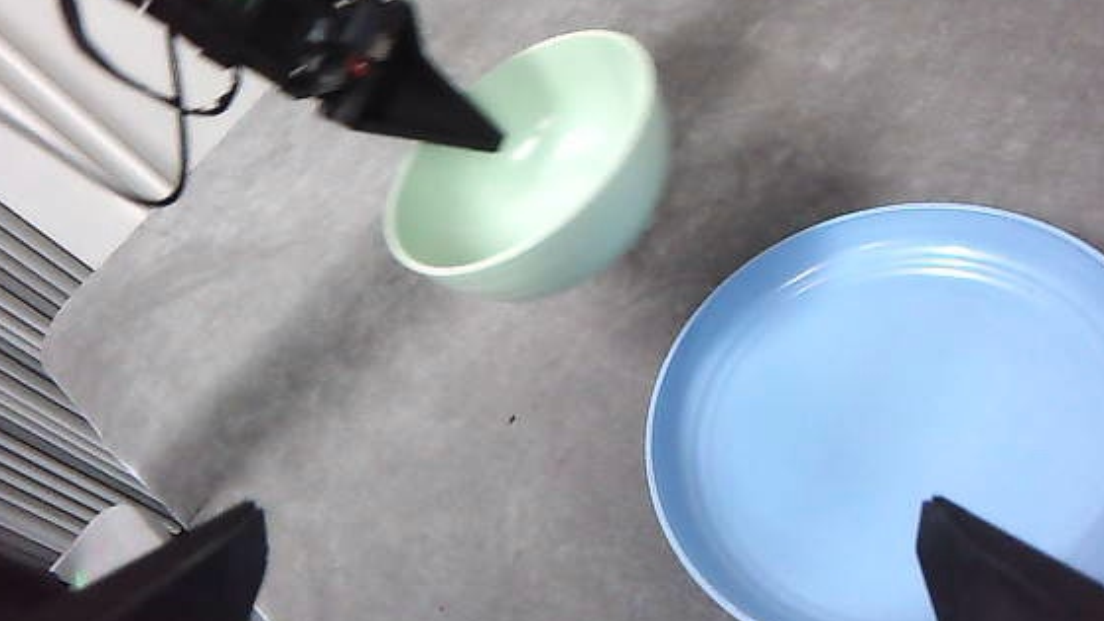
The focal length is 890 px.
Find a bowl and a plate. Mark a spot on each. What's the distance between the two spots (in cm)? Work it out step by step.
Bowl: at (527, 170), depth ~ 44.8 cm
Plate: at (923, 424), depth ~ 35.5 cm
Difference across the image ~ 20.2 cm
Depth difference = 44.8 - 35.5 = 9.3 cm
Distance = sqrt(difference across the image**2 + depth difference**2) = sqrt(20.2**2 + 9.3**2) = 22.2 cm
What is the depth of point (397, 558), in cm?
44.1
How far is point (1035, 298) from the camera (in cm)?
36.0
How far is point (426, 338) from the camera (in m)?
0.522
